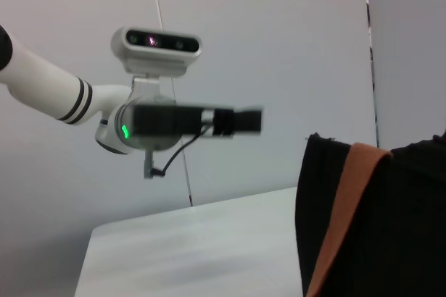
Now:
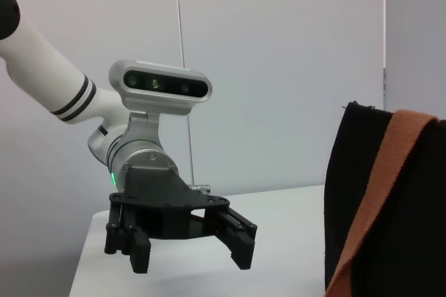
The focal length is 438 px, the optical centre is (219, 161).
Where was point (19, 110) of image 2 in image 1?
[11, 130]
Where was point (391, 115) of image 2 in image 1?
[348, 148]
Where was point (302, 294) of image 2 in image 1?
out of view
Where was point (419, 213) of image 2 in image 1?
[377, 249]
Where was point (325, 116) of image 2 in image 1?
[317, 118]
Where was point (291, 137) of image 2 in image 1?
[284, 140]
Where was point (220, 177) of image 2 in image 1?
[214, 185]
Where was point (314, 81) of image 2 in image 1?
[304, 84]
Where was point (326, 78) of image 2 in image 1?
[316, 80]
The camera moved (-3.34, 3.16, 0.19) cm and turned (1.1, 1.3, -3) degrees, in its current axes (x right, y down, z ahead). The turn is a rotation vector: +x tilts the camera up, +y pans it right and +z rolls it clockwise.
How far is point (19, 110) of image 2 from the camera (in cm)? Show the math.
In image 1: (11, 130)
Lens distortion: small
Without the rotation = (11, 130) rotated by (-1.1, -1.3, 3) degrees = (1, 127)
Shift in x = 1 - 19 = -18 px
Pixels from centre = 1 - 219 = -218 px
Depth = (focal length · move right - pixels from centre · move ahead) / shift = (438 · (-3.34) - (-218) · 0.19) / (-18) = (-1462.92 - (-41.42)) / (-18) = -1421.5 / (-18) = 79.0 cm
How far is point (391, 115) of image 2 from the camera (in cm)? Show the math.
In image 1: (348, 148)
Lens distortion: small
Without the rotation = (348, 148) rotated by (-1.1, -1.3, 3) degrees = (338, 163)
Shift in x = 338 - 391 = -53 px
Pixels from centre = 338 - 219 = 119 px
Depth = (focal length · move right - pixels from centre · move ahead) / shift = (438 · (-3.34) - 119 · 0.19) / (-53) = (-1462.92 - 22.61) / (-53) = -1485.53 / (-53) = 28.0 cm
